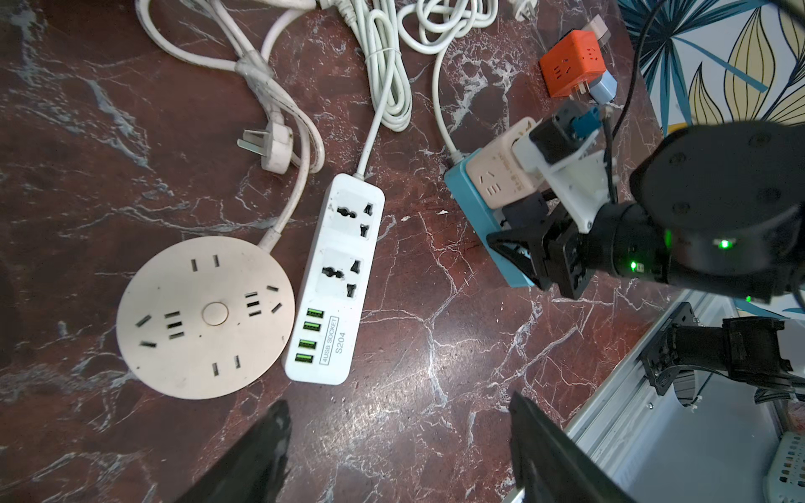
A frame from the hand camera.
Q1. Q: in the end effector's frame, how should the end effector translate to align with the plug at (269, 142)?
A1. 0.101m to the left and 0.060m up

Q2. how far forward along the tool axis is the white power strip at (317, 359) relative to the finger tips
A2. 0.094m

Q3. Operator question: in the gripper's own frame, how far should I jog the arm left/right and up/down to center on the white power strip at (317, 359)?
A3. 0.064m to the left and 0.077m down

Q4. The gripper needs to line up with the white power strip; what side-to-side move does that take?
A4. 0.064m to the left

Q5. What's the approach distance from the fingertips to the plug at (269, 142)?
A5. 0.166m

